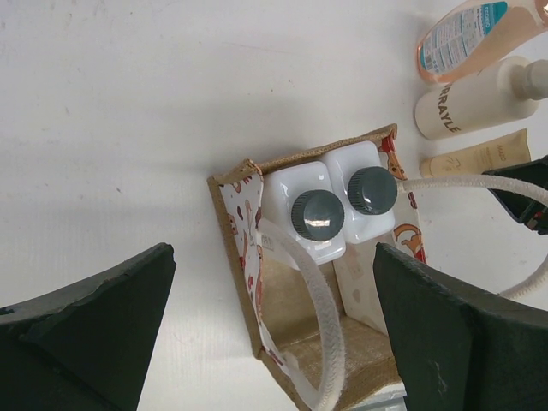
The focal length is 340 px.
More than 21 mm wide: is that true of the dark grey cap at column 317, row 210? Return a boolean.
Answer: true
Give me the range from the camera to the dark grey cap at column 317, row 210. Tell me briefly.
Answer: 224 mm.
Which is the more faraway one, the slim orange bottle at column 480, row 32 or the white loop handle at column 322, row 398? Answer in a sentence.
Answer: The slim orange bottle, it's more distant.
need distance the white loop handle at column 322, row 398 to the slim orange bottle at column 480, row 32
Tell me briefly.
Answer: roughly 425 mm
